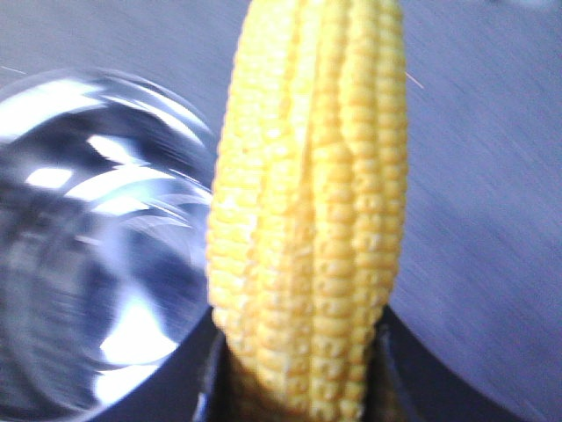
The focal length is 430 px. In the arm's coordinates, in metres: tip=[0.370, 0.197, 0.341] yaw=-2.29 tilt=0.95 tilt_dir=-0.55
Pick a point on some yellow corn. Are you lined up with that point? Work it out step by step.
Yellow corn: pixel (312, 202)
Going straight down, the gripper lands at: (286, 318)
Error right in the picture ≈ 0.017 m
Error up in the picture ≈ 0.005 m
Picture right, in the arm's axes = (cos(yaw), sin(yaw)) = (cos(-2.29), sin(-2.29)) = (-0.659, -0.752)
Picture up, in the arm's axes = (-sin(yaw), cos(yaw)) = (0.752, -0.659)
Move = error right * picture right + error up * picture up = 0.017 * (-0.659, -0.752) + 0.005 * (0.752, -0.659) = (-0.007, -0.016) m
Goal = tip + move = (0.370, 0.197) + (-0.007, -0.016) = (0.363, 0.181) m
Length of the move = sqrt((-0.007)^2 + (-0.016)^2) = 0.017 m
Lined up (within 0.02 m)? 0.017 < 0.02, so yes
